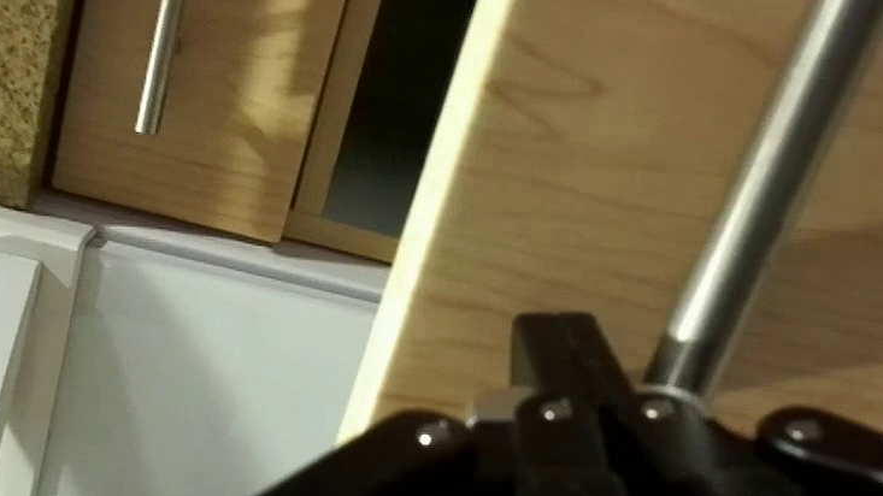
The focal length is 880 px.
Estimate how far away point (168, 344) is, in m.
0.44
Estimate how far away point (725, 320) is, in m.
0.15
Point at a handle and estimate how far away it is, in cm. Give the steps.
Pixel: (782, 147)
Opposite edges: (772, 98), (831, 125)
Span in the image = sqrt((831 - 772)**2 + (125 - 98)**2) = 65 px
True span ~ 1.0 cm
Depth = focal length * true span / span in the image = 880 * 1.0 / 65 = 13.5 cm
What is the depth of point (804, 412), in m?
0.12
